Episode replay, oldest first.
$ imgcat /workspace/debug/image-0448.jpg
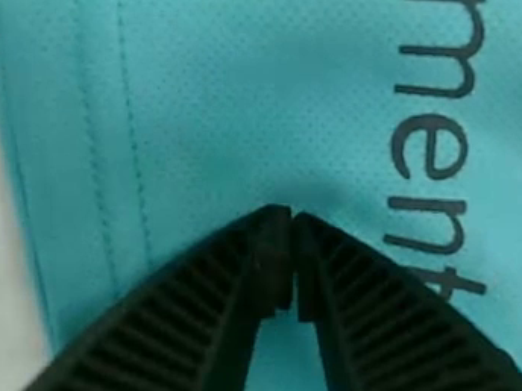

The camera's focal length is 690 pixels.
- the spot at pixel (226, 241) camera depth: 116 mm
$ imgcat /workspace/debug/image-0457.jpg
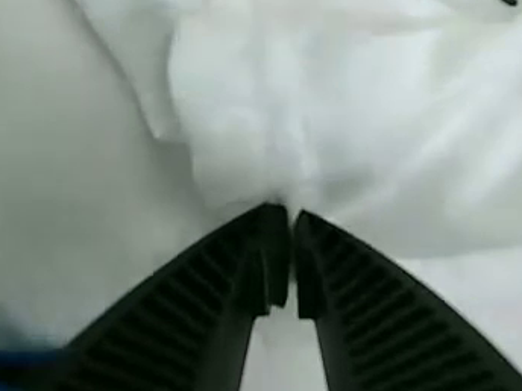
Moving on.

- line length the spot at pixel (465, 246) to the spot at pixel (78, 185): 76 mm
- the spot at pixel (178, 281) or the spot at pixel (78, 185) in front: the spot at pixel (178, 281)
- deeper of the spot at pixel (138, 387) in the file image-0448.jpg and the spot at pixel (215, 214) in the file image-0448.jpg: the spot at pixel (215, 214) in the file image-0448.jpg
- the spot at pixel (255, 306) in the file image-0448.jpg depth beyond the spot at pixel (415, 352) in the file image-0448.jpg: 25 mm
